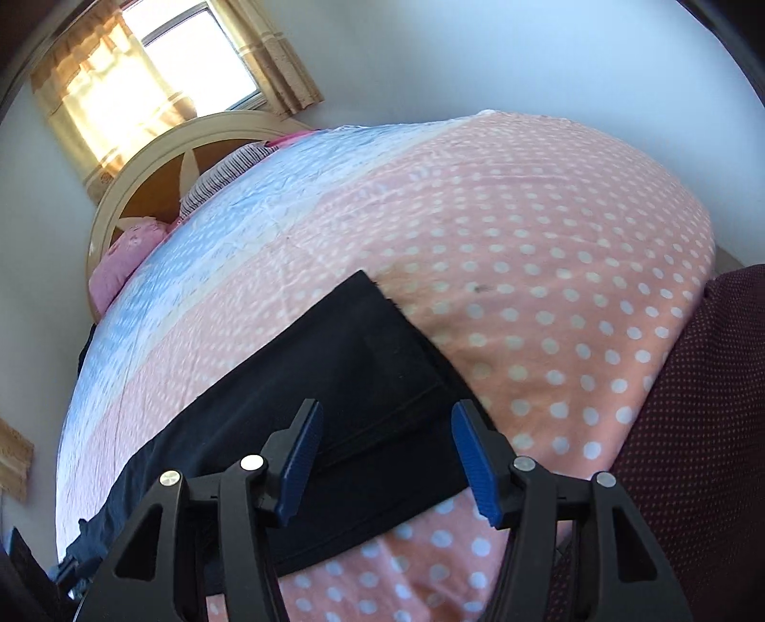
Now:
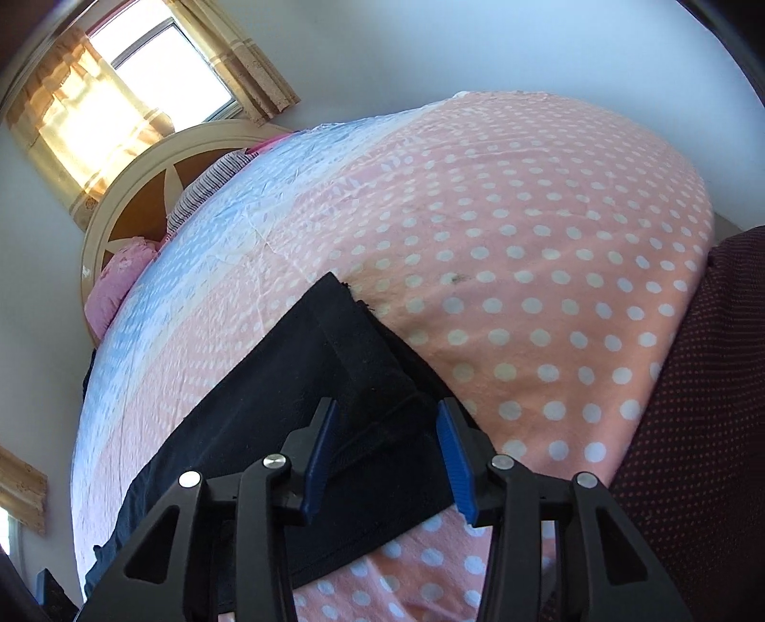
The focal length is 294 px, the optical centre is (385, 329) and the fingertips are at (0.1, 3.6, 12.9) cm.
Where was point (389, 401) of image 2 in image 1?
[415, 392]
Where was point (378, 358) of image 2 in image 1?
[407, 350]
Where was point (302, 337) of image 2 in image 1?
[333, 328]
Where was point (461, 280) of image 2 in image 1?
[483, 289]
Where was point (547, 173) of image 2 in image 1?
[565, 200]
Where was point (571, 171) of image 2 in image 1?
[587, 200]
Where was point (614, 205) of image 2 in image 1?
[623, 236]
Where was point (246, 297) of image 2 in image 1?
[267, 286]
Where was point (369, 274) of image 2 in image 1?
[398, 276]
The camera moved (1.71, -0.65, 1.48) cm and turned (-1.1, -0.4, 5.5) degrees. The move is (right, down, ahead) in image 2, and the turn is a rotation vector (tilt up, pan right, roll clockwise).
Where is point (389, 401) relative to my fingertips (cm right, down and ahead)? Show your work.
Same point in image 1: (415, 392)
Lens distortion: small
With the camera's turn undone = (415, 392) rotated by (1.1, 0.4, -5.5) degrees = (423, 383)
Parallax in x = 423 - 389 = 34 px
Pixels from centre = 423 - 385 = 38 px
Depth = (focal length × move right - pixels from centre × move ahead) / parallax = (294 × 1.71 - 38 × 1.48) / 34 = (502.74 - 56.24) / 34 = 446.5 / 34 = 13.1 cm
Right of the camera = (x - centre x) × depth / focal length = (389 - 385) × 13.1 / 294 = 0.2 cm
Down from the camera = (y - centre y) × depth / focal length = (401 - 329) × 13.1 / 294 = 3.2 cm
From the fingertips = (right, down, depth) - fingertips = (0.2, 3.2, 13.1) - (0.1, 3.6, 12.9) = (0.1, -0.4, 0.2) cm
Would the fingertips close on that exact spot? yes
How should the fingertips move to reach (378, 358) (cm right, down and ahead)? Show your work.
Same point in image 1: (407, 350)
Lens distortion: small
With the camera's turn undone = (407, 350) rotated by (1.1, 0.4, -5.5) degrees = (411, 342)
Parallax in x = 411 - 378 = 33 px
Pixels from centre = 411 - 385 = 26 px
Depth = (focal length × move right - pixels from centre × move ahead) / parallax = (294 × 1.71 - 26 × 1.48) / 33 = (502.74 - 38.48) / 33 = 464.26 / 33 = 14.1 cm
Right of the camera = (x - centre x) × depth / focal length = (378 - 385) × 14.1 / 294 = -0.3 cm
Down from the camera = (y - centre y) × depth / focal length = (358 - 329) × 14.1 / 294 = 1.4 cm
From the fingertips = (right, down, depth) - fingertips = (-0.3, 1.4, 14.1) - (0.1, 3.6, 12.9) = (-0.4, -2.2, 1.2) cm
Would the fingertips close on that exact spot? no
